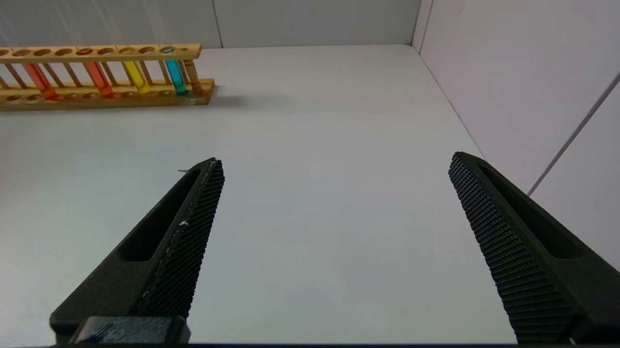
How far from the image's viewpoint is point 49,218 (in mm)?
308

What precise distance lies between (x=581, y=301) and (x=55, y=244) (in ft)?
1.18

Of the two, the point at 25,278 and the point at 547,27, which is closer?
the point at 25,278

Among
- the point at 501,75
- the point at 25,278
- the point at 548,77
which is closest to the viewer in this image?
the point at 25,278

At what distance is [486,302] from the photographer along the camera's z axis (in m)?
0.28

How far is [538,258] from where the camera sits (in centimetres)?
7.8

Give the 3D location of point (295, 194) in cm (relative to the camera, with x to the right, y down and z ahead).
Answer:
(-2.0, 1.9, 37.5)

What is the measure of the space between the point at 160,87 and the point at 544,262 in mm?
587

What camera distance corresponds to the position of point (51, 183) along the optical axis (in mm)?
355

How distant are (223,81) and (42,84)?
28.1cm

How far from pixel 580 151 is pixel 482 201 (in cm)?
27.1

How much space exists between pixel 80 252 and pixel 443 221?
36.0 centimetres

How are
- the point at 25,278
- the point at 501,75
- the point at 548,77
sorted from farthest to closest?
the point at 501,75
the point at 548,77
the point at 25,278

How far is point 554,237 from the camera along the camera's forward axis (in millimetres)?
86

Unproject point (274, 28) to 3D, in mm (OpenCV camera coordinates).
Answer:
(-86, -337, 707)

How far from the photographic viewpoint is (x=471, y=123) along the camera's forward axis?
1.574ft

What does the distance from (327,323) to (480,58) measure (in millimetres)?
427

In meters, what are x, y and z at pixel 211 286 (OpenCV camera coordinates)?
(-0.085, 0.092, 0.265)

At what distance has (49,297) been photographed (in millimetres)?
236

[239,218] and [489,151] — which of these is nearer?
[239,218]

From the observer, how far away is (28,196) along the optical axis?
0.33m

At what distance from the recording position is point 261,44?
0.73 meters

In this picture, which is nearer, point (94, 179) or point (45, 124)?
point (94, 179)
